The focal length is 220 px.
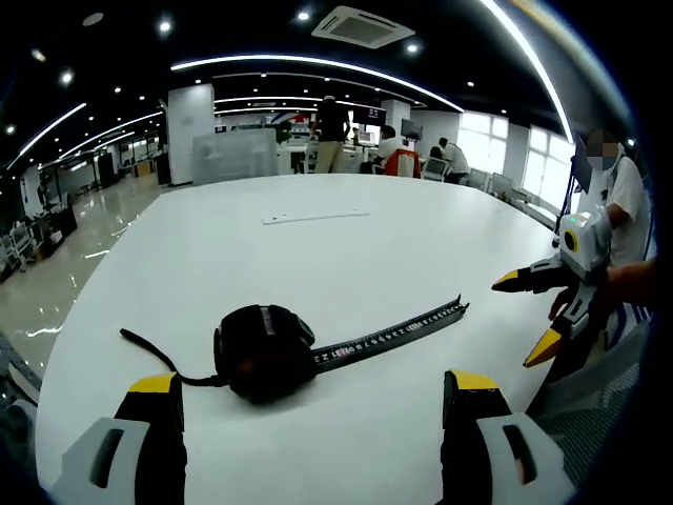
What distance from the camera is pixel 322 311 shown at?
287mm

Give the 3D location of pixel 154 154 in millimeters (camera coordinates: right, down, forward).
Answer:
(-4409, -2901, 3873)

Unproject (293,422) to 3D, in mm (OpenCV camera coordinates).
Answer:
(-30, 140, 166)

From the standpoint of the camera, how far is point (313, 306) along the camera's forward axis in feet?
0.97

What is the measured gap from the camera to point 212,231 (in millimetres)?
475

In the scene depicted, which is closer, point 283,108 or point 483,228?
point 483,228

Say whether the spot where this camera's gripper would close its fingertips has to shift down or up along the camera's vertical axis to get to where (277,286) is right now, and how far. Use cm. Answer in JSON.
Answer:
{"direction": "up", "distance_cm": 3.0}

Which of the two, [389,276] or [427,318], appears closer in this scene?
[427,318]

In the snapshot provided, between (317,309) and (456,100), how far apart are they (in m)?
6.56

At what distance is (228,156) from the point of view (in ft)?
3.24

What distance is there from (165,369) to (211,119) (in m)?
6.04

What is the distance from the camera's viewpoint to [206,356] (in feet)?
0.70

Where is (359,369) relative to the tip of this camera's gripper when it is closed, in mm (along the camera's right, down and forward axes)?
(31, 50, 102)

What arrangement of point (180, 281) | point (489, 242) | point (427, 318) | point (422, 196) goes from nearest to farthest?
point (427, 318) < point (180, 281) < point (489, 242) < point (422, 196)

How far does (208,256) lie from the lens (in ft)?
1.27

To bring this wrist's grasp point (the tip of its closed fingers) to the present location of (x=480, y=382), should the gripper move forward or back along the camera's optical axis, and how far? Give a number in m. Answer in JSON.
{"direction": "back", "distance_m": 0.042}

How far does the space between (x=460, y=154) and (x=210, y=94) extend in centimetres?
574.5

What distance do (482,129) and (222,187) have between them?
19.692 feet

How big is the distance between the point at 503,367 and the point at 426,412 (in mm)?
134

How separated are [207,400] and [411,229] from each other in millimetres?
540

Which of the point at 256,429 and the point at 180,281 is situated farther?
the point at 180,281

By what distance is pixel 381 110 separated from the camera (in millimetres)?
5410

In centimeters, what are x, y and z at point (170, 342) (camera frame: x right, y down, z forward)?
(-19.6, 9.4, 22.0)

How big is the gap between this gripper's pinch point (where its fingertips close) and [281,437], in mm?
106

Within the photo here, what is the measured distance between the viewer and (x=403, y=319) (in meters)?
0.28

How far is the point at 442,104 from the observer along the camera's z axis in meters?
4.37

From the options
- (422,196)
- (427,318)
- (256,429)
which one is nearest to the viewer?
(256,429)
